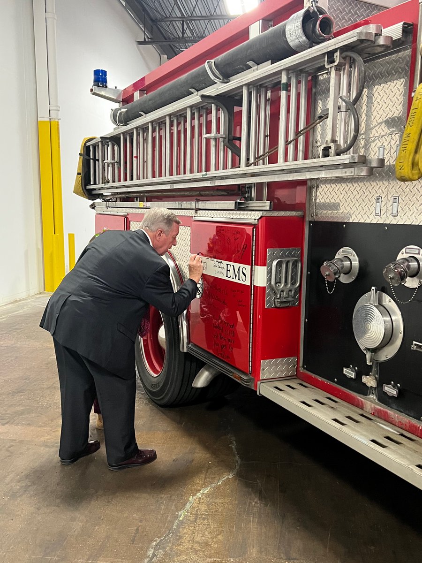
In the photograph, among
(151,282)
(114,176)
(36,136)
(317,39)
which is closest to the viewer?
(317,39)

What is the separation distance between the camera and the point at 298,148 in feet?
7.75

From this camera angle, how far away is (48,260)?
8406 millimetres

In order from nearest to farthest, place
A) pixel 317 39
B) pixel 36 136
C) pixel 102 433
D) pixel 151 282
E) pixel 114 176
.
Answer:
pixel 317 39 < pixel 151 282 < pixel 102 433 < pixel 114 176 < pixel 36 136

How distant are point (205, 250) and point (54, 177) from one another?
20.3 ft

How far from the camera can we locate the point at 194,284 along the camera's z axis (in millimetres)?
2859

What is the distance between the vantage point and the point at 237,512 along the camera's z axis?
2.45 m

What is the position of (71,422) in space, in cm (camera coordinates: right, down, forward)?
(-83, 84, 289)

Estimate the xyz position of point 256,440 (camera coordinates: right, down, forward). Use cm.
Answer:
(30, 105, 320)

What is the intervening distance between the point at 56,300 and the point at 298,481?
1716 millimetres

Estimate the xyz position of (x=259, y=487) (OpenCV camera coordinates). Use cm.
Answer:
(27, 113, 266)

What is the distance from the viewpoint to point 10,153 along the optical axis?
7398mm

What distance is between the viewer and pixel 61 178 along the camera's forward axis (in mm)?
8500

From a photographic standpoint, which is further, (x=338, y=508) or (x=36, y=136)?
(x=36, y=136)

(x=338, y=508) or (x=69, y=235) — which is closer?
(x=338, y=508)

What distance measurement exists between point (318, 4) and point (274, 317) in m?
1.50

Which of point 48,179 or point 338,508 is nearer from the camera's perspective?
point 338,508

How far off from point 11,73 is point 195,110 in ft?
18.6

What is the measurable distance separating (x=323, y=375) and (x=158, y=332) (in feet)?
5.93

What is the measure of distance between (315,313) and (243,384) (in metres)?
0.55

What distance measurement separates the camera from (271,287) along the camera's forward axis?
2.45 metres

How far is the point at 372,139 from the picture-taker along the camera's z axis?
202cm

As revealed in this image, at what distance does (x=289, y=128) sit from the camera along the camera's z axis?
2.31m
